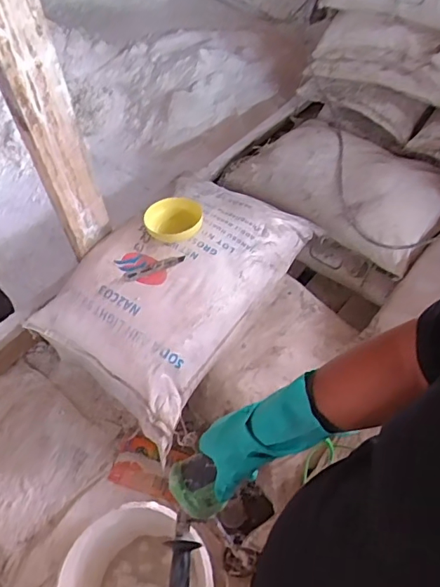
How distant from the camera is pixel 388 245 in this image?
1.423m

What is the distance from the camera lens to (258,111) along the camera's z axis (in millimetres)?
2223

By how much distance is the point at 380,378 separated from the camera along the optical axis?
527 mm

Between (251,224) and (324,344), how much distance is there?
1.265 feet

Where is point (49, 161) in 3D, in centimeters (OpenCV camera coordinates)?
(-36.3, -28.1, 106.5)

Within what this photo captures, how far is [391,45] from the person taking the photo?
1.654 m

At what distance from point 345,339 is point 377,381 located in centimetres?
84.5

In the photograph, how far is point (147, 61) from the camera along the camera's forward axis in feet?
7.481

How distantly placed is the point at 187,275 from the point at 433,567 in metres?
0.897

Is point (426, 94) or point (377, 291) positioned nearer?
point (377, 291)

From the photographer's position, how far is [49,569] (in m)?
1.321

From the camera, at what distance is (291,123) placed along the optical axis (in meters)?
1.936

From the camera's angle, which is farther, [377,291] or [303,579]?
[377,291]

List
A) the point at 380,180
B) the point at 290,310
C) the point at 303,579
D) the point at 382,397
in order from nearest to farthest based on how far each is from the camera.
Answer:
the point at 303,579
the point at 382,397
the point at 290,310
the point at 380,180

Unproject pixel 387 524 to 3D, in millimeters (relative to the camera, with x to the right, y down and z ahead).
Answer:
(136, 187, 391)

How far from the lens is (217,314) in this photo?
3.942 feet

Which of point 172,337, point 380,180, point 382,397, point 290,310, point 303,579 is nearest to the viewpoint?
point 303,579

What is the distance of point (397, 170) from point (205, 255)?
757 mm

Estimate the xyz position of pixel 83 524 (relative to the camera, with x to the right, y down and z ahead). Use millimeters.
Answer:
(-383, 651, 1375)

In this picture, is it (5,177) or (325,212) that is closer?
(325,212)

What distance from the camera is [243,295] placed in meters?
1.251

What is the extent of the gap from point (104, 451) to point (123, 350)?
500 millimetres

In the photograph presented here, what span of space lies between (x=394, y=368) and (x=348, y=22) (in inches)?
63.51
